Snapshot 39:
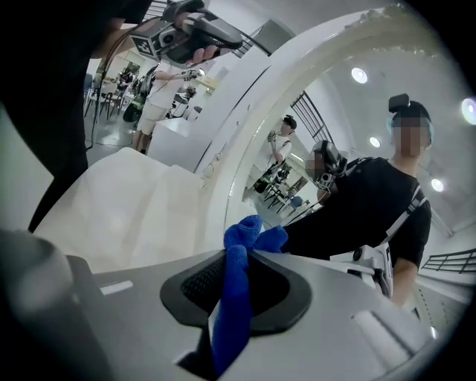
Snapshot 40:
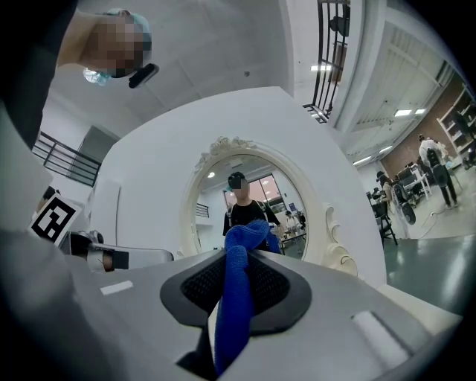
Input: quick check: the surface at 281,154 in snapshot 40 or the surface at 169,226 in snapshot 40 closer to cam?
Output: Looks like the surface at 281,154 in snapshot 40.
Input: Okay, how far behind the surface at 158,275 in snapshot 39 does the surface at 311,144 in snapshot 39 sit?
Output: Close to 3.730 metres.
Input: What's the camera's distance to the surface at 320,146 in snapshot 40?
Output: That's 0.408 metres.
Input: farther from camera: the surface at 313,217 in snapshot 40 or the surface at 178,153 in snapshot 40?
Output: The surface at 178,153 in snapshot 40, by depth.
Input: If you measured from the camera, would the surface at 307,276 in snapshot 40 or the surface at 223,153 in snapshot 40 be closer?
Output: The surface at 307,276 in snapshot 40 is closer.
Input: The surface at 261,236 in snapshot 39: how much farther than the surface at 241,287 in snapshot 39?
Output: Estimated 0.039 metres.
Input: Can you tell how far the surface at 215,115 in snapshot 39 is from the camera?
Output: Estimated at 0.964 metres.
